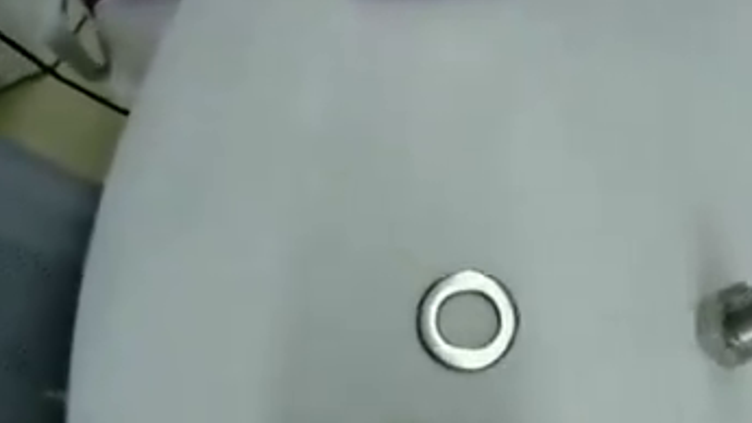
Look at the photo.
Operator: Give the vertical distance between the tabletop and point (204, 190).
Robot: It's 0 mm up.
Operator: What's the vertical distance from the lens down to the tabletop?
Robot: The camera is at 155 mm.
